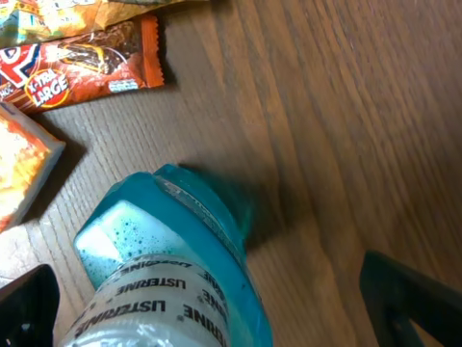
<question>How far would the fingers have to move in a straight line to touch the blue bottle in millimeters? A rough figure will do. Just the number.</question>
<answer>27</answer>
